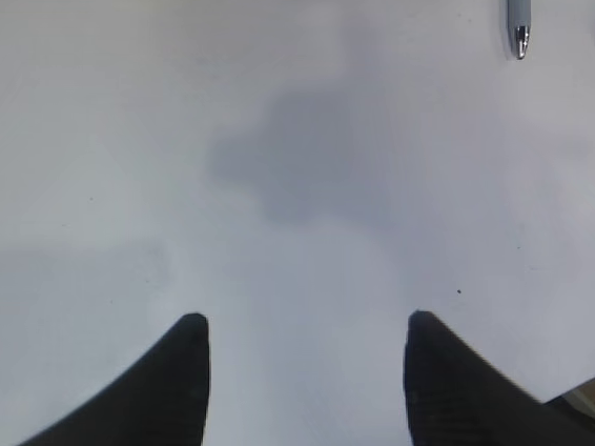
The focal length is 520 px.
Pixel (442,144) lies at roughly 27.3 centimetres from the camera.
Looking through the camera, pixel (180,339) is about 10.3 centimetres away.
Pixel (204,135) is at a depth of 25.9 centimetres.
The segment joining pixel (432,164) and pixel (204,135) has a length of 11.9 centimetres.
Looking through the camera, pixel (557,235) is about 27.7 centimetres away.
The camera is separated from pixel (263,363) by 25.4 centimetres.
